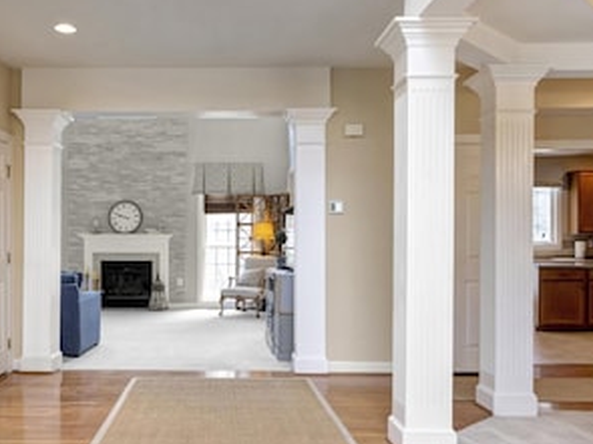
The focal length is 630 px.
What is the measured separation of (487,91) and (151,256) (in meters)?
7.11

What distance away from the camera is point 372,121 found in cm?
531

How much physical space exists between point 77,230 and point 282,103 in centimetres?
641

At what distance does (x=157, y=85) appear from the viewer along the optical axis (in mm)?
5155

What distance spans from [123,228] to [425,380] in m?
8.08

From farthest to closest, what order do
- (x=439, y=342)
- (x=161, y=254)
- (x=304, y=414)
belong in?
(x=161, y=254) > (x=304, y=414) > (x=439, y=342)

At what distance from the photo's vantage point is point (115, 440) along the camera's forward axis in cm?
327

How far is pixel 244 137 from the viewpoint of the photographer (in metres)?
11.0

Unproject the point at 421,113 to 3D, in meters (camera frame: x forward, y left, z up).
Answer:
(3.25, -0.61, 0.54)

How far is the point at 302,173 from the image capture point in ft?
17.1

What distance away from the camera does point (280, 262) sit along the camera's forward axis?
9105 millimetres

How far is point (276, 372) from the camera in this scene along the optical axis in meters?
5.14

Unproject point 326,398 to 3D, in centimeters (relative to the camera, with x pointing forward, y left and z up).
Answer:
(433, -20, -122)

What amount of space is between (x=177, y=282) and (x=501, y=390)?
7135 mm

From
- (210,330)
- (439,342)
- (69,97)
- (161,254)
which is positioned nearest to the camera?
(439,342)

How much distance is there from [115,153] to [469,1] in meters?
8.48

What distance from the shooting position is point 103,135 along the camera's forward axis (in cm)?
1050

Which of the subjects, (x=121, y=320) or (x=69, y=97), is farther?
(x=121, y=320)

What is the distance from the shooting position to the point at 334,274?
17.2 ft

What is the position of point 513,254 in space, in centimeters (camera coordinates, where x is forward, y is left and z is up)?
(420, -138, -21)

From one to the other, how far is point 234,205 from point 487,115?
6.84 metres

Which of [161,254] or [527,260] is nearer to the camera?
[527,260]

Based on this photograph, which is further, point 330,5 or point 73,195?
point 73,195
